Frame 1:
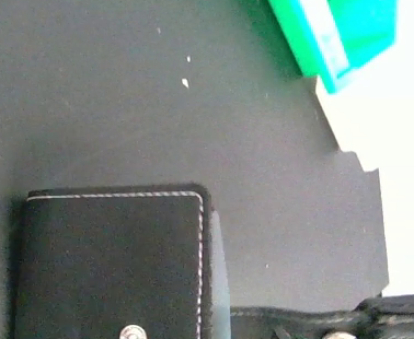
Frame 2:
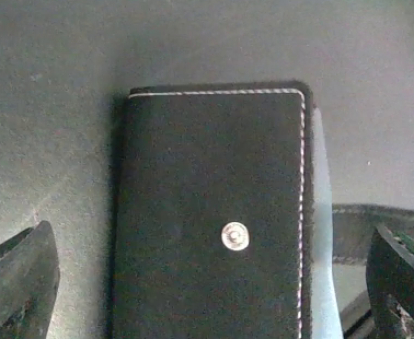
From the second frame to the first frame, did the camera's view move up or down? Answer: Up
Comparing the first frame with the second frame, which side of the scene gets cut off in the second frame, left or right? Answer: Right
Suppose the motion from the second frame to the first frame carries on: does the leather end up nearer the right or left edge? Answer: Left
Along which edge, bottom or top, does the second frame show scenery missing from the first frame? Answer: Bottom
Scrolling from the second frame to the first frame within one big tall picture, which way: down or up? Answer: Up
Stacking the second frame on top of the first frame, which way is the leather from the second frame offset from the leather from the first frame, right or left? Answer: Right
